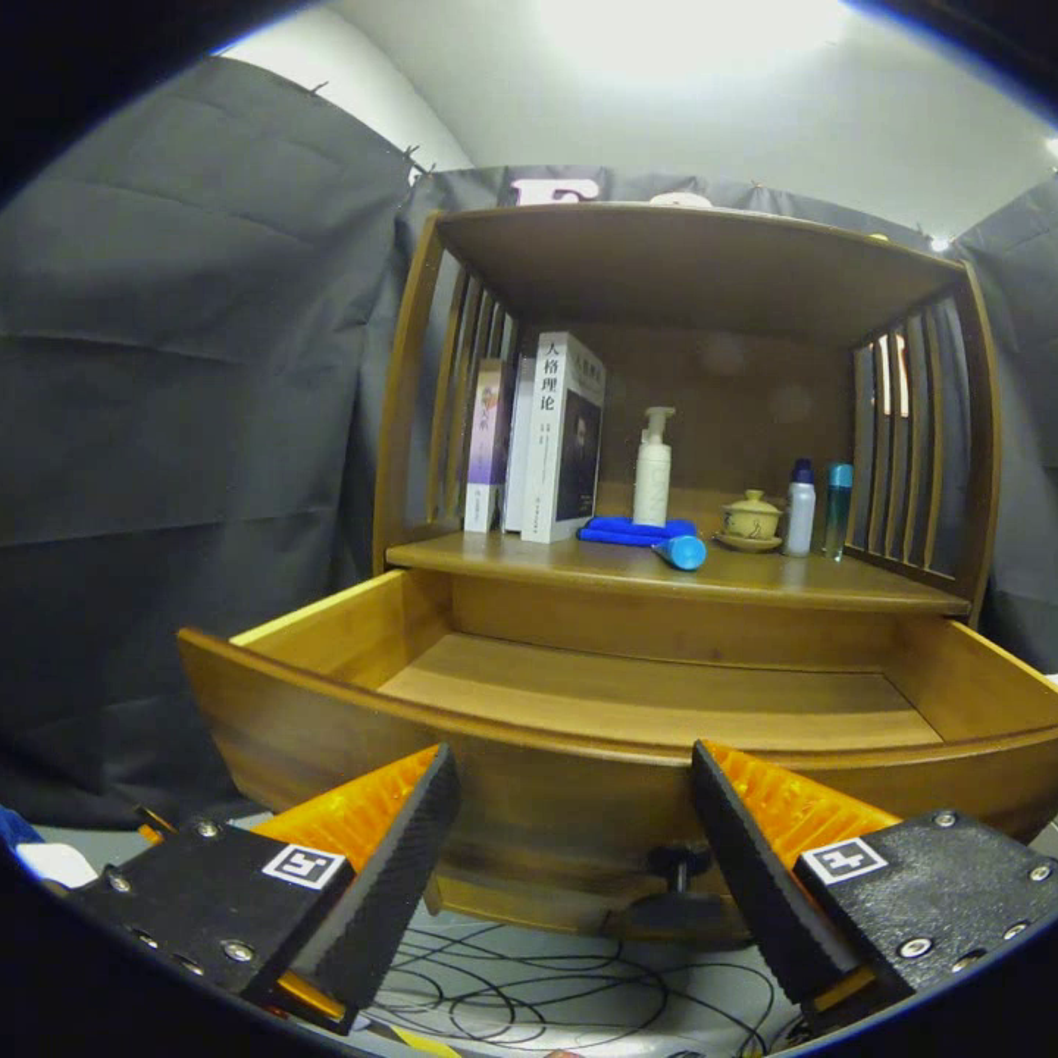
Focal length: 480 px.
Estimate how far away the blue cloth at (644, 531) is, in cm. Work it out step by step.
Real span: about 14.3 cm
Edges: (579, 530), (695, 533)
Span in the image = sqrt((695 - 579)^2 + (533 - 530)^2) = 116 px
Depth = focal length * real span / span in the image = 480 * 14.3 / 116 = 59.2 cm
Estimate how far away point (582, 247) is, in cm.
42.2
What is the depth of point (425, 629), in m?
0.44
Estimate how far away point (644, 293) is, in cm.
53.4
